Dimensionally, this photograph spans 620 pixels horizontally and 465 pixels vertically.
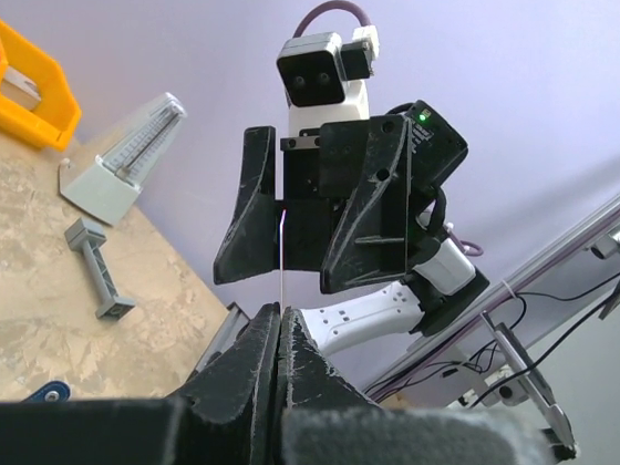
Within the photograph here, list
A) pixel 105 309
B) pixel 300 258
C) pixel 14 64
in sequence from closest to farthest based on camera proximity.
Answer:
pixel 300 258 < pixel 105 309 < pixel 14 64

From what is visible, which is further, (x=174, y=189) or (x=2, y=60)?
(x=174, y=189)

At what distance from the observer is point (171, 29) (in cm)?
73.5

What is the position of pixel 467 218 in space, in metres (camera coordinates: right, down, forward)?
(0.281, -0.024, 0.774)

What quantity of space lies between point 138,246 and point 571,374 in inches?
88.47

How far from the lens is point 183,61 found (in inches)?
29.24

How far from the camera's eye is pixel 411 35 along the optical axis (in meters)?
0.72

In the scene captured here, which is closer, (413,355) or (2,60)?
(2,60)

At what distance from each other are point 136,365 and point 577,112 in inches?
30.62

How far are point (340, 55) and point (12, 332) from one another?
0.36m

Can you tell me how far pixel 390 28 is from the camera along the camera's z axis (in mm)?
718

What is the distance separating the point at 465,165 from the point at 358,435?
0.78 m

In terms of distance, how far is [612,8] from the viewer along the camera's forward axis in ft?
2.28

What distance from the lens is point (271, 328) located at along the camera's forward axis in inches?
4.73

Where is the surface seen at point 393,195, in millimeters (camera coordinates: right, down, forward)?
(51, -23, 266)

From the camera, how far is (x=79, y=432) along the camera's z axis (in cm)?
3.1

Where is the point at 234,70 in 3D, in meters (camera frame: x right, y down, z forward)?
(-0.130, -0.277, 0.743)

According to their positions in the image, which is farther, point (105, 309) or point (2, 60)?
point (2, 60)

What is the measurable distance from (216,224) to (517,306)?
0.58m

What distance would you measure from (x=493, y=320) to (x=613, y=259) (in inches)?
9.66

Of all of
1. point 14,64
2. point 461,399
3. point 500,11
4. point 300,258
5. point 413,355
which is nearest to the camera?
point 300,258

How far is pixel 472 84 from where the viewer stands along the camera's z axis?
730 mm

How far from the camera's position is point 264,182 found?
28.2 cm
